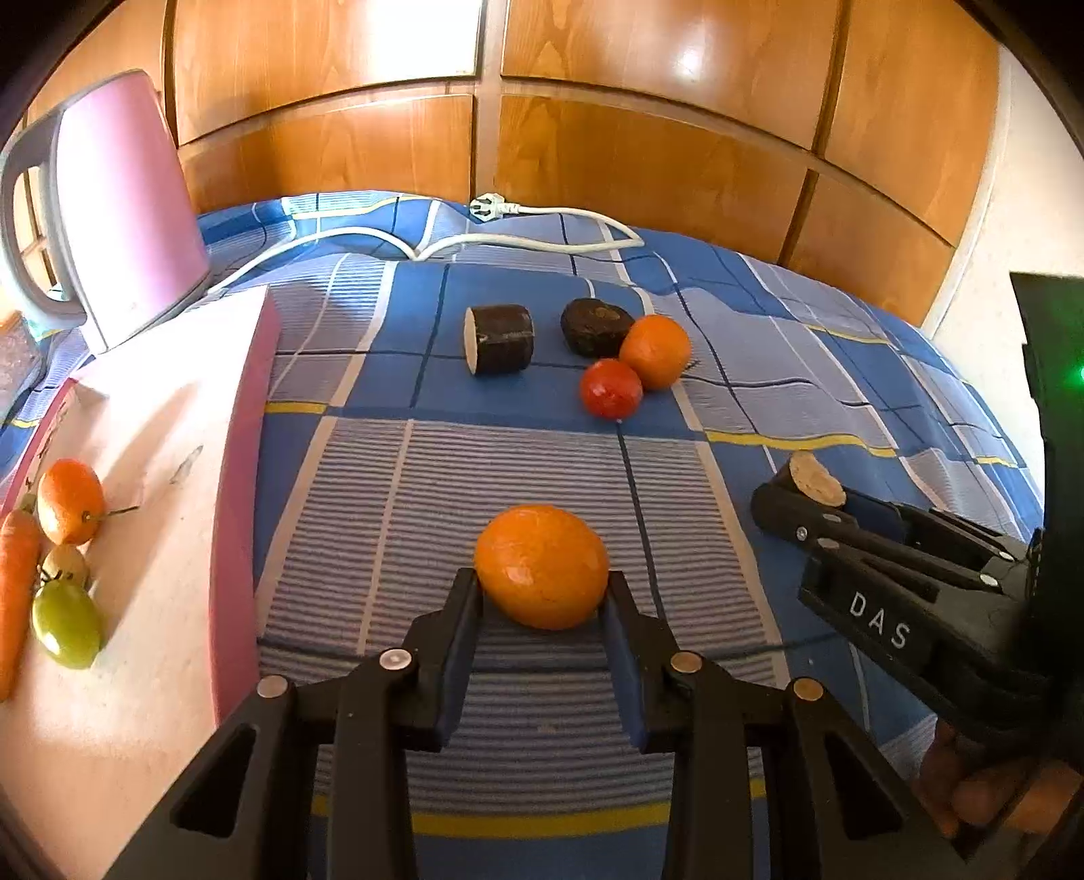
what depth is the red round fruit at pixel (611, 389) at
About 17.5 cm from the camera.
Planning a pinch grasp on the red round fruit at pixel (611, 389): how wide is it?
My estimate is 2.8 cm.
